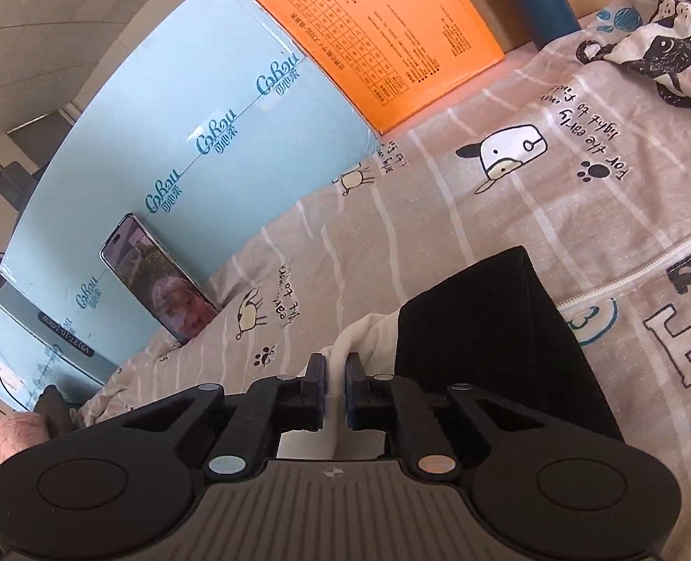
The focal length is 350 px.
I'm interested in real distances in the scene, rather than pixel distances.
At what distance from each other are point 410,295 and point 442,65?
0.314 meters

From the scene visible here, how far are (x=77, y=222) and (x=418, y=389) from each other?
412 mm

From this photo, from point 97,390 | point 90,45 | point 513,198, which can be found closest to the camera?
point 513,198

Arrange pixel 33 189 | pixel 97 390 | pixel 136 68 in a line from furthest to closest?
1. pixel 97 390
2. pixel 33 189
3. pixel 136 68

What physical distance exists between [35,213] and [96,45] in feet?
12.615

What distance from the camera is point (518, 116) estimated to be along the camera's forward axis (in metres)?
0.216

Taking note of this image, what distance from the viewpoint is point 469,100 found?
0.316 metres

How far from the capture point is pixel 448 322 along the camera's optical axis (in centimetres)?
15.0

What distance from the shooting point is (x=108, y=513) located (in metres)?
0.037

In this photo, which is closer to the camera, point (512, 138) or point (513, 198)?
point (513, 198)

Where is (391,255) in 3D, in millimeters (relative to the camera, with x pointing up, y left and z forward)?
(16, -29, 229)

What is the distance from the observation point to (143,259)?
34.3 cm

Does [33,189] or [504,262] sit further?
[33,189]

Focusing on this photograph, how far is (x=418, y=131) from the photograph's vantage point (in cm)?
33.3

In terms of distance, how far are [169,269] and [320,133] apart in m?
0.216

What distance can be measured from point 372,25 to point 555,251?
334 mm

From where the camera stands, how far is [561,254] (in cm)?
14.5

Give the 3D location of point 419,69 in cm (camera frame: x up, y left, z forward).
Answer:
(24.7, -8.9, 36.1)

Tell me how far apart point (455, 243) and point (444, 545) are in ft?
0.590

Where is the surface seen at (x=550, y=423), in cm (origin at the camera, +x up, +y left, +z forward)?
(-3.2, -4.6, 6.5)

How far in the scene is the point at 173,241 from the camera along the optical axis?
0.365m

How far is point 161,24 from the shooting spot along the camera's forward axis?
0.253 meters

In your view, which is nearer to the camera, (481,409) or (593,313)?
(481,409)
